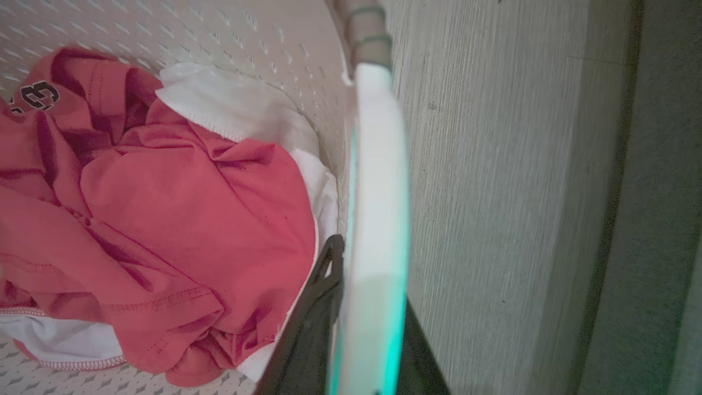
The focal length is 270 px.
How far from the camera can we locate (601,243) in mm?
189

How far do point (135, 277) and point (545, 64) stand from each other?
0.298 meters

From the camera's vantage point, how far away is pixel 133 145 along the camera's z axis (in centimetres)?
16.9

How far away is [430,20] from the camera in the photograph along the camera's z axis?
198mm

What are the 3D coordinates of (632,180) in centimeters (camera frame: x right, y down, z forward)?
(17.6, -0.9, 16.2)

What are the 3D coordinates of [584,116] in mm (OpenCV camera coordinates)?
(168, -57, 189)

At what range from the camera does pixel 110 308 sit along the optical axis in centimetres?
13.6

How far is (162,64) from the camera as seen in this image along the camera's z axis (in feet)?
0.548

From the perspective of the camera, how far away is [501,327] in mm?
198

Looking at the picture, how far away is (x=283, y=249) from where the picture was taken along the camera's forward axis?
0.158 meters

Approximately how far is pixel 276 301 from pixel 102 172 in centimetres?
12.3

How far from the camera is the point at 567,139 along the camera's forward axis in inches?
7.51

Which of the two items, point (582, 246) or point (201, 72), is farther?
point (582, 246)

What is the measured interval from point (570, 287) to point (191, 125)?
0.919 feet

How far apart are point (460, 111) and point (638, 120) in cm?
11.0

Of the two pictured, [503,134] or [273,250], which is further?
[503,134]

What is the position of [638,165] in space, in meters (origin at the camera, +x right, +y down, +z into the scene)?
(0.175, -0.018, 0.158)

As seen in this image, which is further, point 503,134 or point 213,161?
point 503,134

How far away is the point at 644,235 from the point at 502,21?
16.6cm

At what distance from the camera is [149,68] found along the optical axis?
172 mm

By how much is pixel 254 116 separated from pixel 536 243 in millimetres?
213
